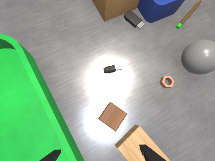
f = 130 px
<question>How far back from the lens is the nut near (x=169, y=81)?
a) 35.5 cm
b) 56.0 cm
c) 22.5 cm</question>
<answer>c)</answer>
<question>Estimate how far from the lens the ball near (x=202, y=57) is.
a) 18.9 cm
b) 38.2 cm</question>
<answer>a)</answer>
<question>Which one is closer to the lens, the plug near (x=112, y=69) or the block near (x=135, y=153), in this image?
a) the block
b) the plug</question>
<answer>a)</answer>
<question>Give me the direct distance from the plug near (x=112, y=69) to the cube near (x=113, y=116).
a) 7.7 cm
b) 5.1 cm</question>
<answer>a)</answer>
